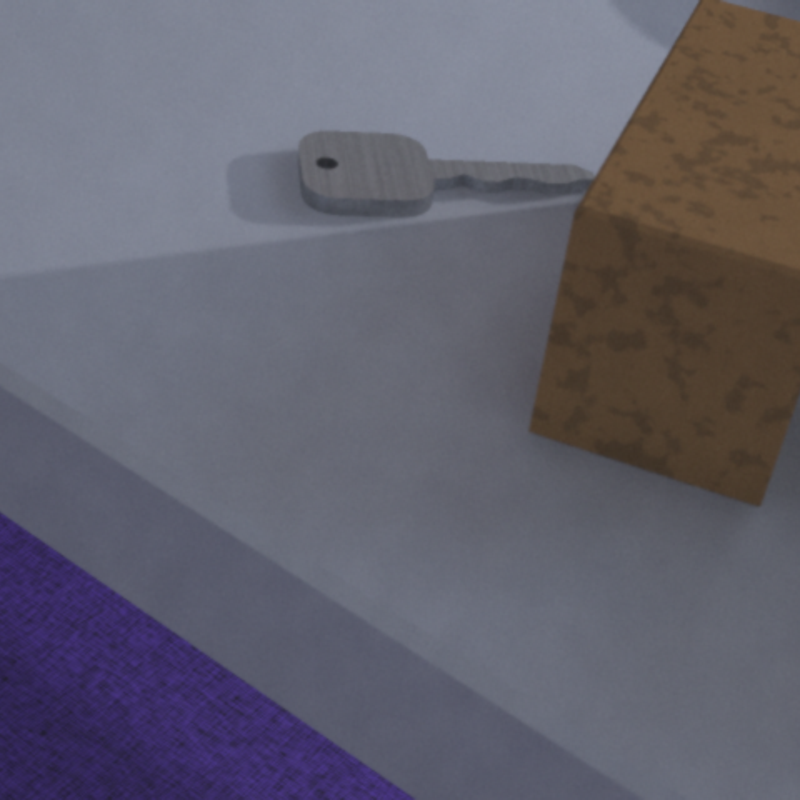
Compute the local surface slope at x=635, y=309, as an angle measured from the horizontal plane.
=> ~90 deg.
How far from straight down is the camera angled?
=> ~51 deg.
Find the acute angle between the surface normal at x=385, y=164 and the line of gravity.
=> ~0 deg.
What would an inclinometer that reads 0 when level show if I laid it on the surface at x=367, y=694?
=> ~90 deg.
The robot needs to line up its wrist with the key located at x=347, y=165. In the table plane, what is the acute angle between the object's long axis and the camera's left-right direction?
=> ~7 deg.
